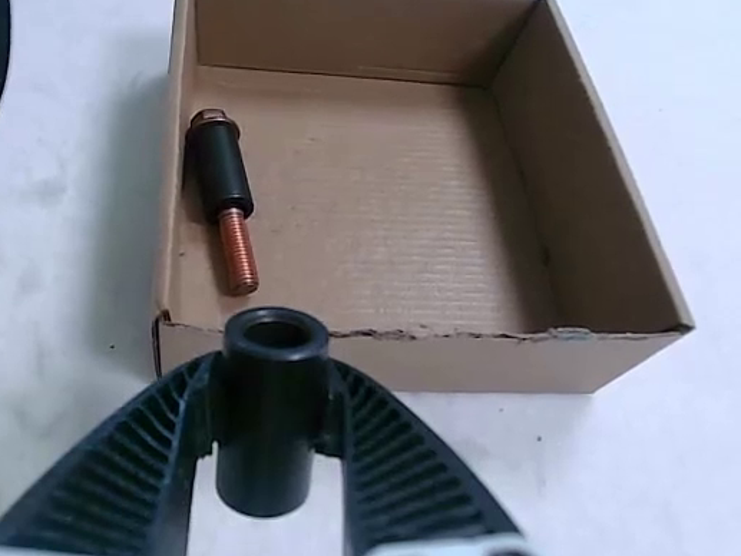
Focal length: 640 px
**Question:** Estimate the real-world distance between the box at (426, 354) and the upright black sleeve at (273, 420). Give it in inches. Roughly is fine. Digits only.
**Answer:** 3

